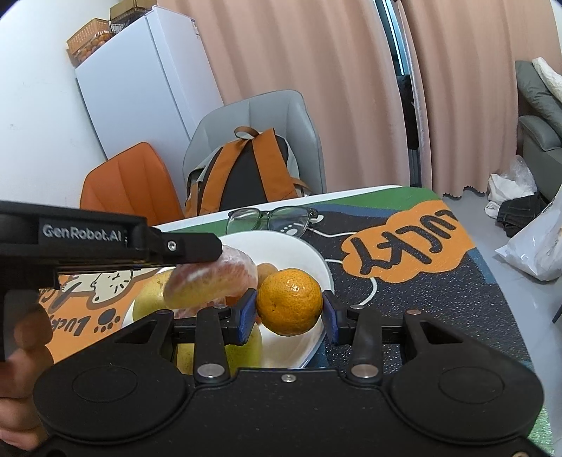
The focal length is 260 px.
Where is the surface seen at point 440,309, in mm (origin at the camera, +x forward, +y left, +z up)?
(184, -126, -64)

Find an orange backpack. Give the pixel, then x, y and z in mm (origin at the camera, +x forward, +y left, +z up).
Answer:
[246, 169], at (657, 109, 161)

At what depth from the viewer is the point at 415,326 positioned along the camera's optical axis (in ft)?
0.251

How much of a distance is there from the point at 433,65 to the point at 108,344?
5.096 ft

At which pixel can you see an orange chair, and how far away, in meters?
[130, 183], 0.967 meters

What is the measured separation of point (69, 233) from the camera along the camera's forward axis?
0.066 metres

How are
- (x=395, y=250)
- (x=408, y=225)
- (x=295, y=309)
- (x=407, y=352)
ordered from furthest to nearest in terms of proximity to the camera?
(x=408, y=225) > (x=395, y=250) > (x=295, y=309) > (x=407, y=352)

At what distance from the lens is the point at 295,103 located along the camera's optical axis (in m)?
0.656

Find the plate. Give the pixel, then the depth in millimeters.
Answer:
[316, 260], 219 millimeters

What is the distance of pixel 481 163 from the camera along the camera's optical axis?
1.295m

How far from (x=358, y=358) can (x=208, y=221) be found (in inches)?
15.86

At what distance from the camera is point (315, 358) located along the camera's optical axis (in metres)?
0.185

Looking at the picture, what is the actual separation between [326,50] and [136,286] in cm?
133.9

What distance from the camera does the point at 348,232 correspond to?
0.306 meters

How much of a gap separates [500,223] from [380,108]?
0.976m

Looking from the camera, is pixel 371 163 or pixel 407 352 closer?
pixel 407 352

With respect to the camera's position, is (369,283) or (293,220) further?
(293,220)

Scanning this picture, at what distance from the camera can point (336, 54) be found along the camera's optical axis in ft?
3.638

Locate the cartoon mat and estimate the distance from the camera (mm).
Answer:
(404, 246), 258 mm

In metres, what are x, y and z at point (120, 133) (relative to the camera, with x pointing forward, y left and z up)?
(0.956, 0.769, 0.449)

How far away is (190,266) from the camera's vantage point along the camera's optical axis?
14.9cm
